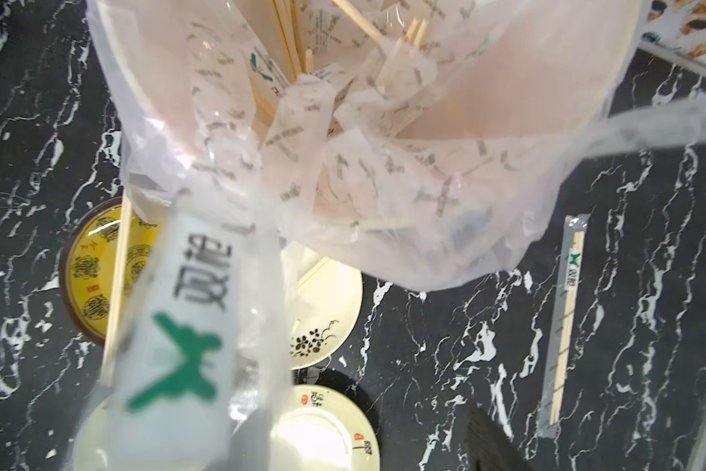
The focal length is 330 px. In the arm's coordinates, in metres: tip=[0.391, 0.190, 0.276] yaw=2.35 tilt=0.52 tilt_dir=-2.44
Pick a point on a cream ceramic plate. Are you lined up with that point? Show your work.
Cream ceramic plate: pixel (326, 458)
Spot straight below the gripper: (365, 304)
Error right in the picture ~ -0.040 m
Error up in the picture ~ -0.150 m
Picture right, in the arm's axes = (cos(yaw), sin(yaw)) = (cos(2.35), sin(2.35)) = (-0.703, 0.711)
Picture up, in the arm's axes = (-sin(yaw), cos(yaw)) = (-0.711, -0.703)
Move = error right * picture right + error up * picture up = -0.040 * (-0.703, 0.711) + (-0.150) * (-0.711, -0.703) = (0.135, 0.077) m
Target = tip + move = (0.391, 0.190) + (0.135, 0.077) = (0.526, 0.267) m
Length of the move = sqrt(0.135**2 + 0.077**2) = 0.155 m
Lined up (within 0.02 m)? 0.155 >= 0.02, so no
